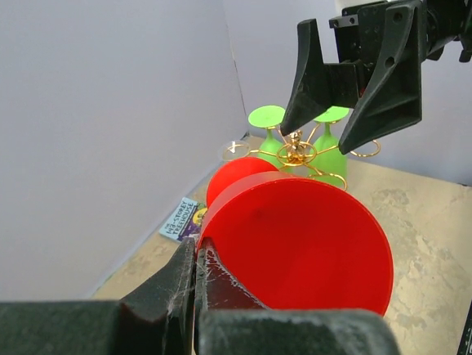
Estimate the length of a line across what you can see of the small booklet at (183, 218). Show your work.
Physical size ≈ 12.8 cm
Endpoints: (176, 241), (190, 199)
Size in pixels = √((190 - 176)² + (241 - 199)²) = 44 px
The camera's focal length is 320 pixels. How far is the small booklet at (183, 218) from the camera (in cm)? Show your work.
Distance = focal length · physical size / size in pixels = 320 · 12.8 / 44 = 93.1 cm
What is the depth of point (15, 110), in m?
0.57
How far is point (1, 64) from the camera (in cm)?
53.8
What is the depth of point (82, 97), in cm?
66.1
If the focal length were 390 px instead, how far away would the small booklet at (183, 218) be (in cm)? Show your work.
Distance = focal length · physical size / size in pixels = 390 · 12.8 / 44 = 113.5 cm
